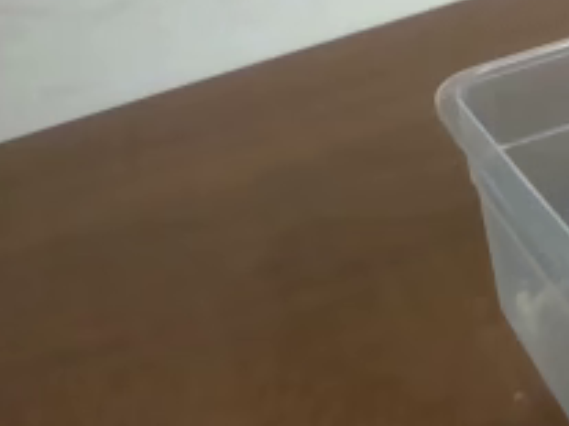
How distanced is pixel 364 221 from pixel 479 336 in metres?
0.102

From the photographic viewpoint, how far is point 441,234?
415 mm

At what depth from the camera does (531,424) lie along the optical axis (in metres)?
0.313

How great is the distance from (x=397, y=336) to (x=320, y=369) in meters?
0.034

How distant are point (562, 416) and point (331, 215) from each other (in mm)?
169

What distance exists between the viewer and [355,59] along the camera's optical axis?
23.61 inches

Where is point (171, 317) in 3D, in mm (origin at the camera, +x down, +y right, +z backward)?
(48, -52, -411)

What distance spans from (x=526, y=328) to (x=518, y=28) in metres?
0.310

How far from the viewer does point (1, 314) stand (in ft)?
1.459

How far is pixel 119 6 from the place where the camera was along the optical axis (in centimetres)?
59.7

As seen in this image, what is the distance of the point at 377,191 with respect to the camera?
0.459m

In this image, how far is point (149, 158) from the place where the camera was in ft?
1.803

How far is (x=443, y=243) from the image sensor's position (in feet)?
1.342

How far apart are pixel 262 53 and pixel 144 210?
18.6cm

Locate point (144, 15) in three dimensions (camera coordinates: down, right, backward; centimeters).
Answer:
(-13.5, -9.6, -60.3)

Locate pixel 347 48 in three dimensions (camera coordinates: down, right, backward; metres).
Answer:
(-0.114, 0.043, -0.617)

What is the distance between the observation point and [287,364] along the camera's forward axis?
0.367 m
